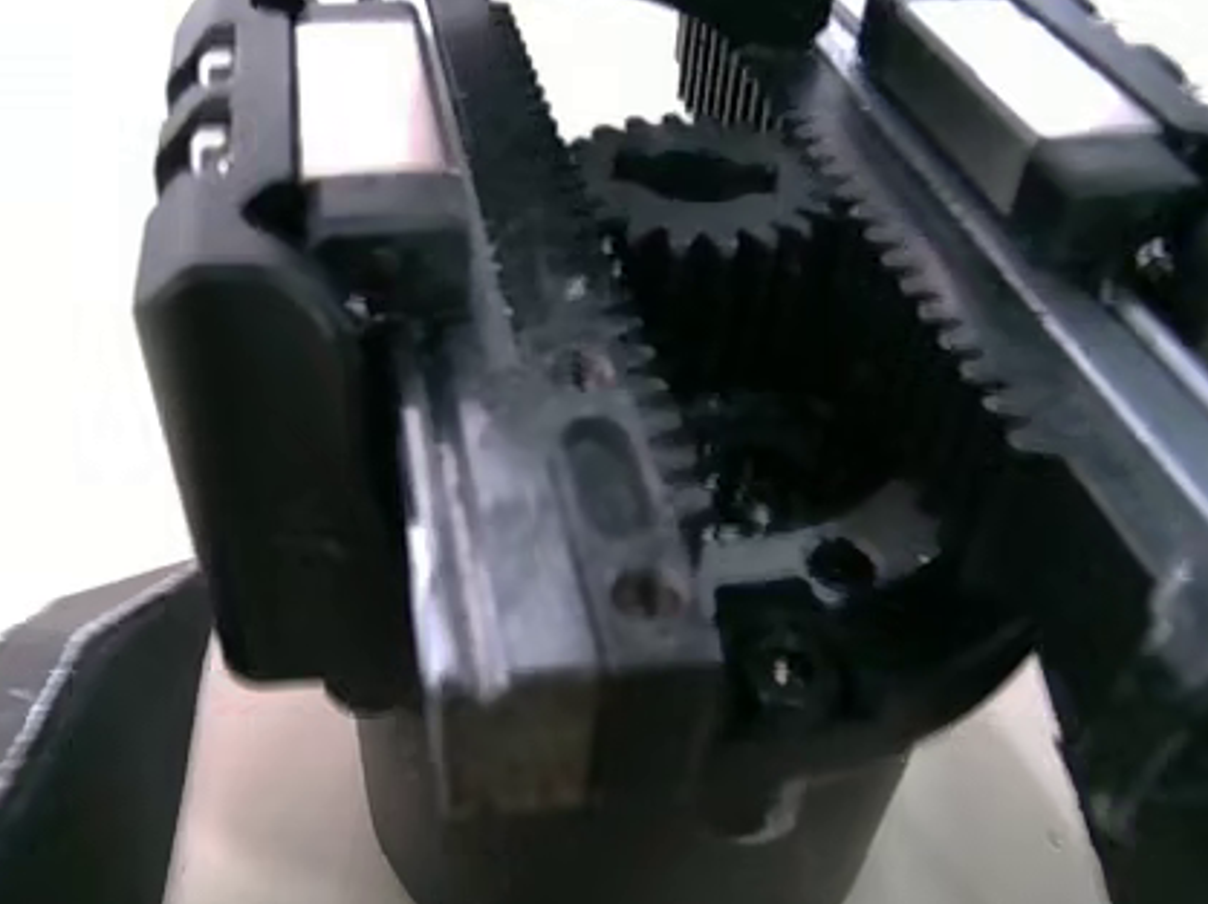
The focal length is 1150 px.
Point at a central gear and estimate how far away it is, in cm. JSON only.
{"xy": [718, 220], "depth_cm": 7.1}
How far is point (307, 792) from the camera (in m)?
0.108
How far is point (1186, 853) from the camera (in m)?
0.075
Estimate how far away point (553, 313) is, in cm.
6.0
